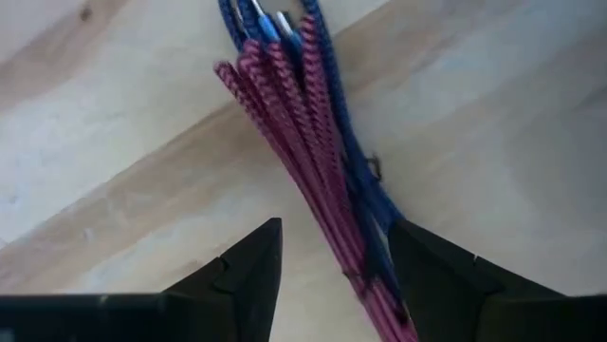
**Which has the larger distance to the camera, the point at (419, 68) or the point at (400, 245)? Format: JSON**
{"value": "point at (419, 68)"}

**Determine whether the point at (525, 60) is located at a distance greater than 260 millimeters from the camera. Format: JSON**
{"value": false}

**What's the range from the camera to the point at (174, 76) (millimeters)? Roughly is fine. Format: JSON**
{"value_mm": 112}

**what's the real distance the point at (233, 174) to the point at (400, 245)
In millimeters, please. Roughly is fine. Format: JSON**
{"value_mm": 72}

